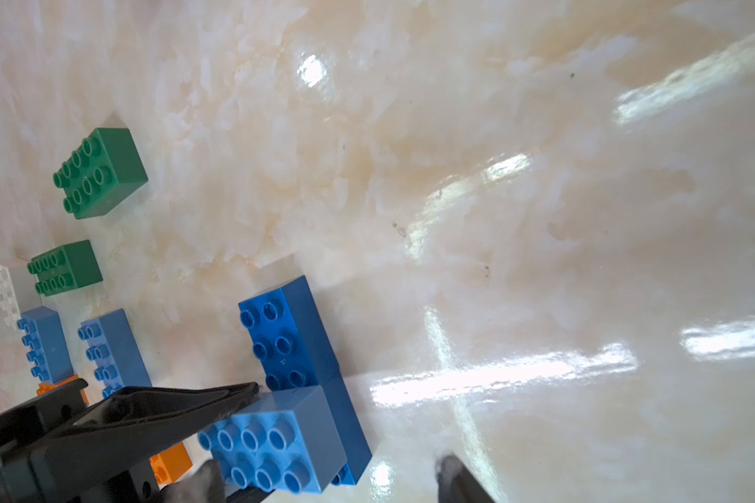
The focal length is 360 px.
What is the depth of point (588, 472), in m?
0.14
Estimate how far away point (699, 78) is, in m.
0.10
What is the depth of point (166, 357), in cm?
26.5
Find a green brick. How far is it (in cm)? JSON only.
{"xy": [63, 268], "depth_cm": 27.4}
